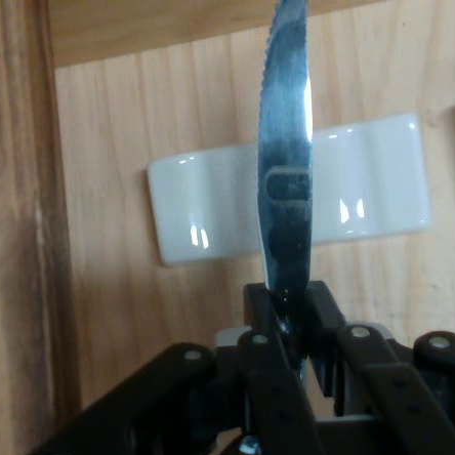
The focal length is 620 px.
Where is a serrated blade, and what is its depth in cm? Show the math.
Pixel: (287, 154)
Edge pixels: (258, 152), (311, 152)
Apparent size = 311 - 258 = 53 px
Physical size ≈ 1.4 cm
Distance from the camera = focal length * physical size / apparent size = 620 * 1.4 / 53 = 16.4 cm
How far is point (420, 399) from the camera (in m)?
0.11
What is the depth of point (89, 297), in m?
0.27
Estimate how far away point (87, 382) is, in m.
0.26
